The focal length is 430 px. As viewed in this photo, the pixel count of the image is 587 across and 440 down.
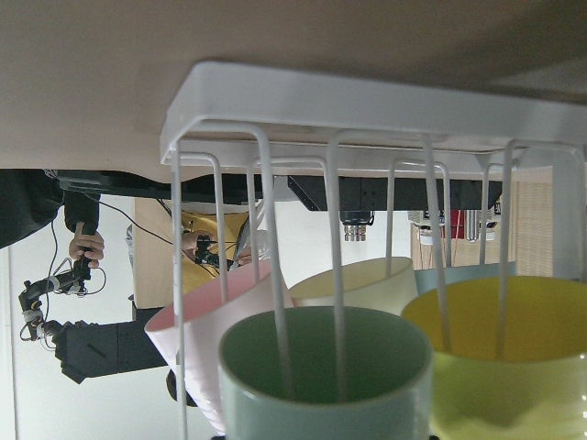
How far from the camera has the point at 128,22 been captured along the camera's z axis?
8.6 centimetres

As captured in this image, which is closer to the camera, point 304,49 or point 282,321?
point 304,49

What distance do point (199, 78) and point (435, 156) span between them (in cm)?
21.9

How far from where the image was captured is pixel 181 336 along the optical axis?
0.186 metres

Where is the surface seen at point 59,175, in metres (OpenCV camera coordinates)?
(-0.249, -0.050, 0.452)

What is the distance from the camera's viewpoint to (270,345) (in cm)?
16.8

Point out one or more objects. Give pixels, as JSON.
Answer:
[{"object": "white wire rack", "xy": [367, 92]}]

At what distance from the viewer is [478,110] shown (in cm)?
14.2

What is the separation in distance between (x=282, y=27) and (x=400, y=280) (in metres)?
0.170

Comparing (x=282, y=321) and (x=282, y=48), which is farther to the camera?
(x=282, y=321)

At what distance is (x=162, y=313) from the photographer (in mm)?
246

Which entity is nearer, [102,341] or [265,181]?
[265,181]

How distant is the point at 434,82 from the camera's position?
13.0 cm

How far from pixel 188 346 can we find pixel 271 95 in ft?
0.413

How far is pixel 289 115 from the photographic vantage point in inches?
4.60

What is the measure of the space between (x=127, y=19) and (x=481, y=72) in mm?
93

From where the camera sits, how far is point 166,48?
0.331ft

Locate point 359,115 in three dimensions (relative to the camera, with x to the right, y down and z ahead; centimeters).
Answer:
(1.9, -3.1, 12.5)
